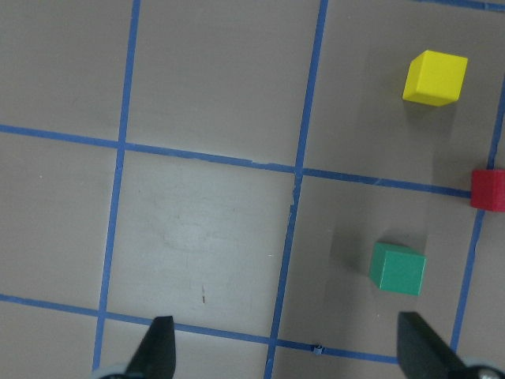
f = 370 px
Input: Is the red block sitting left or right of the fingertips?
[A] right
[B] left
Output: A
Input: How far ahead of the fingertips, along the approach axis, is the red block?
[A] 14.9 cm
[B] 7.8 cm
[C] 28.6 cm
[D] 4.0 cm
Output: C
Input: vertical offset of the red block from the tool axis in the gripper's frame?
[A] 3.6 cm down
[B] 3.6 cm up
Output: B
